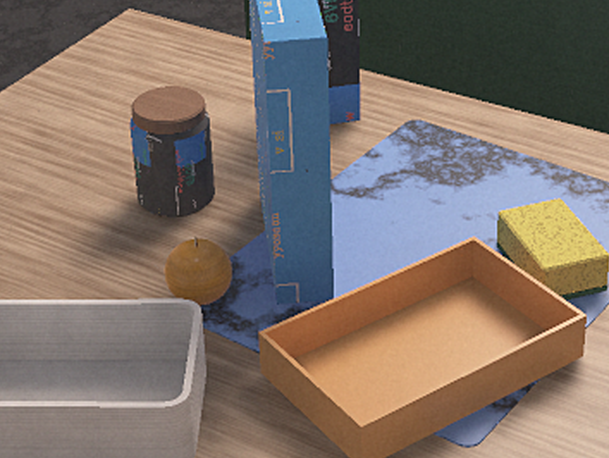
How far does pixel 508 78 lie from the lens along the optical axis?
1.969 metres

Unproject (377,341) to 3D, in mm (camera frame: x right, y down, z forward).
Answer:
(63, 98, 1325)

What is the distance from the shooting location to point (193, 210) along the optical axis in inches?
58.98

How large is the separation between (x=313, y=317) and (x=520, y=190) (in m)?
0.323

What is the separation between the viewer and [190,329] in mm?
1294

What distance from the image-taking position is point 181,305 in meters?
1.282

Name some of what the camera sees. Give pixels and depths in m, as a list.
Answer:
- bin (73, 369): 1.310 m
- sponge (554, 248): 1.367 m
- jar (172, 152): 1.454 m
- tray (420, 348): 1.316 m

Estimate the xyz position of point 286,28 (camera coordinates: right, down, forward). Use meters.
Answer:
(-0.015, -0.165, 1.246)

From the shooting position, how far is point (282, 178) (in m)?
1.302

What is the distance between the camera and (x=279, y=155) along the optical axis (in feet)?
4.228

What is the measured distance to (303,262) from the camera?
135.4 centimetres

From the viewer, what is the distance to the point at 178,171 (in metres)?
1.467

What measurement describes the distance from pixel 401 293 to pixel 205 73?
1.648ft
